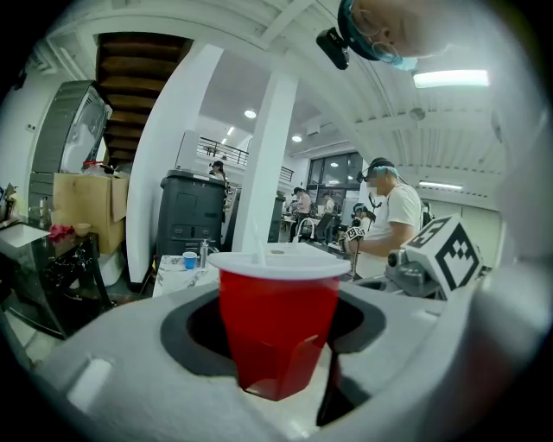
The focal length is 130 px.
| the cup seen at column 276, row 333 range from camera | 60 mm |
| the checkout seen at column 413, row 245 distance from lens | can't see any checkout |
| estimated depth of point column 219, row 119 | 3859 mm |
